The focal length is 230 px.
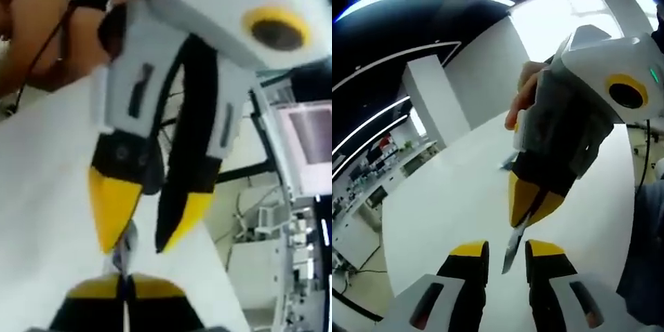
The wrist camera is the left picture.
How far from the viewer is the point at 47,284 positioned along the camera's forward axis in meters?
0.151

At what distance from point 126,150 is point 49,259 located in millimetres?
130

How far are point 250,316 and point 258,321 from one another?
0.471 ft

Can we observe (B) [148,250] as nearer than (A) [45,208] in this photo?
No

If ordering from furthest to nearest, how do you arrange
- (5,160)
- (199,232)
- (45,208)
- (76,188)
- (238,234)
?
(238,234) → (199,232) → (76,188) → (45,208) → (5,160)

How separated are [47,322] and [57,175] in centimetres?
13.6

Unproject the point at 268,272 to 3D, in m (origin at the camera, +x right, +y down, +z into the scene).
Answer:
(1.253, 1.192, 2.261)

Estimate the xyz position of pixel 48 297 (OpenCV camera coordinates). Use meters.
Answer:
(-0.094, 0.111, 0.148)

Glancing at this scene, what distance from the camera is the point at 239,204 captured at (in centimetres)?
344.4

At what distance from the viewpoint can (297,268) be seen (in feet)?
11.802

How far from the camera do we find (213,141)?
13.1 cm

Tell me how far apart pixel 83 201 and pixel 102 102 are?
14.2cm

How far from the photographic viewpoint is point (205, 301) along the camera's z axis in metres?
0.389

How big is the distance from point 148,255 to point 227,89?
0.741 ft

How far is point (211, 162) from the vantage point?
13.7cm

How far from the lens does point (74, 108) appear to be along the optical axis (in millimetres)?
229

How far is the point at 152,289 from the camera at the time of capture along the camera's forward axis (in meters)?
0.089

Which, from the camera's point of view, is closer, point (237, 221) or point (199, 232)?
point (199, 232)

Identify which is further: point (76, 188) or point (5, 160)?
point (76, 188)

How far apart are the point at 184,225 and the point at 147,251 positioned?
0.495ft

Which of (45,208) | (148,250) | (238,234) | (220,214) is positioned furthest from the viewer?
(238,234)

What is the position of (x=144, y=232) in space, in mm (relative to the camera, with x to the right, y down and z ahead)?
(-26, 83, 278)

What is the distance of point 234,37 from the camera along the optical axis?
0.083 metres
